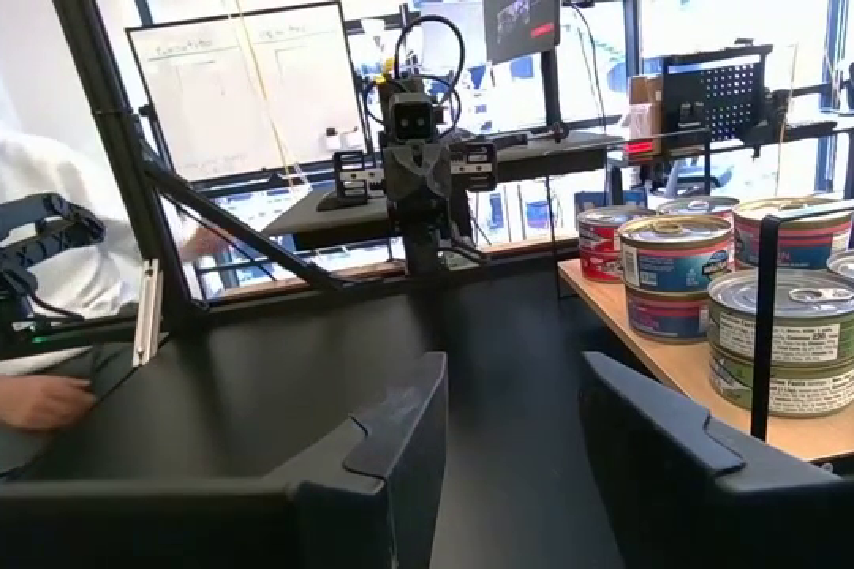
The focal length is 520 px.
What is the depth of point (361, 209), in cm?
73.9
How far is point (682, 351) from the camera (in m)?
0.384
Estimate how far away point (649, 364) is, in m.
0.385
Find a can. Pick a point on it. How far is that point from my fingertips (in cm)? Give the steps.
Where the fingertips would meet: at (517, 373), depth ≈ 10.9 cm
Can: at (674, 247), depth ≈ 37.7 cm
Forward = object depth - fingertip depth = 37.7 - 10.9 = 26.8 cm
Right of the fingertips ≈ 14.1 cm
Down from the fingertips ≈ -4.7 cm
Straight-line distance = sqrt(forward^2 + right^2 + down^2) = sqrt(26.8^2 + 14.1^2 + (-4.7)^2) = 30.6 cm
